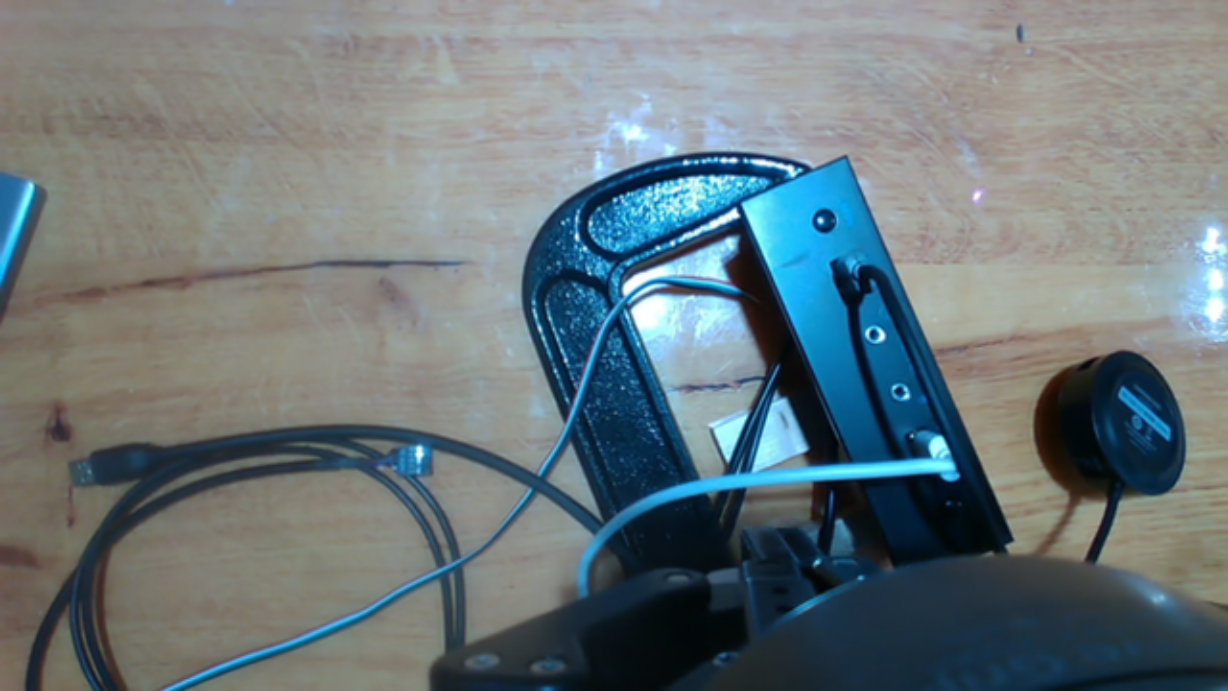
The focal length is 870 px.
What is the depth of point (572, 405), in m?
0.383
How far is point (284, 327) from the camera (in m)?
0.395
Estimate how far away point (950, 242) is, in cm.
39.1
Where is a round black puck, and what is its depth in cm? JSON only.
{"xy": [1123, 428], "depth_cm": 35.3}
